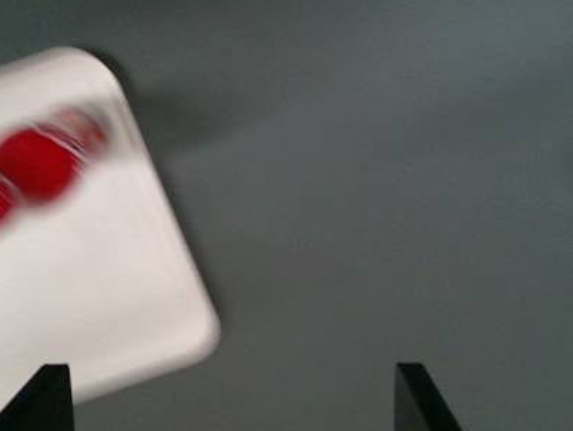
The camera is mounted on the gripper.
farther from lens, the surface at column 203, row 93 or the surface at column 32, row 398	surface at column 203, row 93
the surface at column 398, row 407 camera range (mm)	136
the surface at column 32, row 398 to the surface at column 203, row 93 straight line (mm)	310
